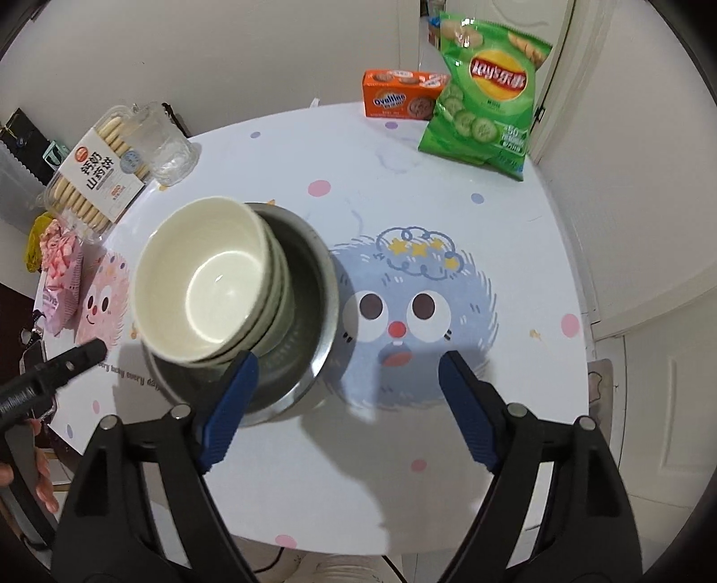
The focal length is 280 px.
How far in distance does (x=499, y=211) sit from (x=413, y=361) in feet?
0.59

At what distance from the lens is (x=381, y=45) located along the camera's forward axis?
24.48 inches

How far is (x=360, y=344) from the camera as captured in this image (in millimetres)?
224

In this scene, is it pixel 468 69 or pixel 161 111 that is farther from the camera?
pixel 161 111

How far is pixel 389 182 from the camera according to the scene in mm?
278

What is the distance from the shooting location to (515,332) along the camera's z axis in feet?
0.69

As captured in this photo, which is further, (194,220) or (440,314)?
(440,314)

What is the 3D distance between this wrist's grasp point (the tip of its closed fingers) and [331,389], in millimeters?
100

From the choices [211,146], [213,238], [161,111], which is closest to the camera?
[213,238]

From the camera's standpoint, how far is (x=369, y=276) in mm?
244

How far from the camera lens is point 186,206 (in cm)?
16.9

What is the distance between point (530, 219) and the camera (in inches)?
9.62

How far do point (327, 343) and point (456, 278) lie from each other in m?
0.13

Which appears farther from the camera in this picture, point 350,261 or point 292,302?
point 350,261

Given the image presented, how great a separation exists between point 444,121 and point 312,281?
216 mm

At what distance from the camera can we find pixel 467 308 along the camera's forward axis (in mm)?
223

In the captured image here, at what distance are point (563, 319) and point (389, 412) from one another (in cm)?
18.9

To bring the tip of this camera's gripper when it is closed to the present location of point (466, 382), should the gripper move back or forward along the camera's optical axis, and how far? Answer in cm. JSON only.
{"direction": "back", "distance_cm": 4.5}

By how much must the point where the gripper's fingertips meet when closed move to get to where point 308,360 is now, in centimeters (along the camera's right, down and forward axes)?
(-2.7, 1.6, 4.9)

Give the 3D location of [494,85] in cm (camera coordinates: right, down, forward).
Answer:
(14.8, -19.7, 19.6)

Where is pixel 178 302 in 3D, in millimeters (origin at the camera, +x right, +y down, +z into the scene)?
(-135, 16, 191)

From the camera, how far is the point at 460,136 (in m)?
0.24

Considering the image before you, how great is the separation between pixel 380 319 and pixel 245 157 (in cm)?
26.9

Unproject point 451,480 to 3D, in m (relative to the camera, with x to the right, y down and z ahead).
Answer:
(0.087, 0.166, 0.173)

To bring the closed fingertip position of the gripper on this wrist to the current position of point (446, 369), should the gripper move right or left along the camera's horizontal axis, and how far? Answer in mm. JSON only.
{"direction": "right", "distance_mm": 38}

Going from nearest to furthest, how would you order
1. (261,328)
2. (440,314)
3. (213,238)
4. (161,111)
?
1. (261,328)
2. (213,238)
3. (440,314)
4. (161,111)

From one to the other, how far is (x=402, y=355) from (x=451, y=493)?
5.28 inches
